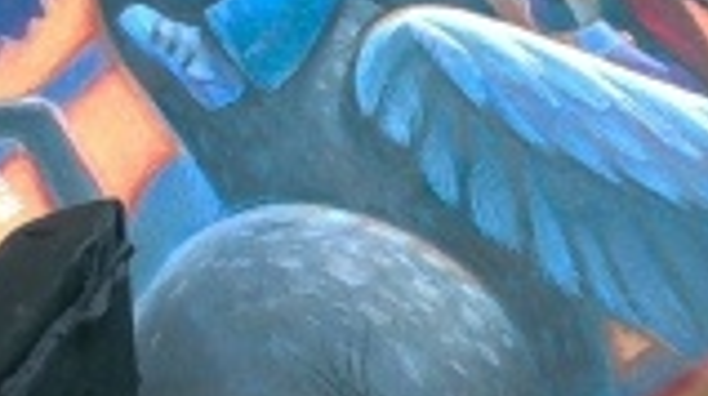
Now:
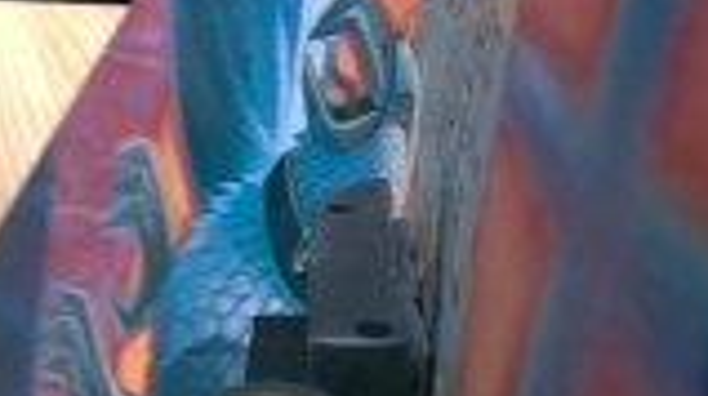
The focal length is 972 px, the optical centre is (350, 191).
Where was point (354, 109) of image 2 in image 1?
moved
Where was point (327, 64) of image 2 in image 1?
moved
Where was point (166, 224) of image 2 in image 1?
moved
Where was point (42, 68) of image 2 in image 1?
out of view
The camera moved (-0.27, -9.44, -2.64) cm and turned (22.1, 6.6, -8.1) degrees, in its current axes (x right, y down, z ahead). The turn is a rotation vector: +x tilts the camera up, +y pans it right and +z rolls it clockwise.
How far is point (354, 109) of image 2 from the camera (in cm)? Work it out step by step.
In image 1: it moved, so can't triangulate
Depth ≈ 12.5 cm
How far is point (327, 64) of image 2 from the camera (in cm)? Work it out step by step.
In image 1: it moved, so can't triangulate
Depth ≈ 13.1 cm
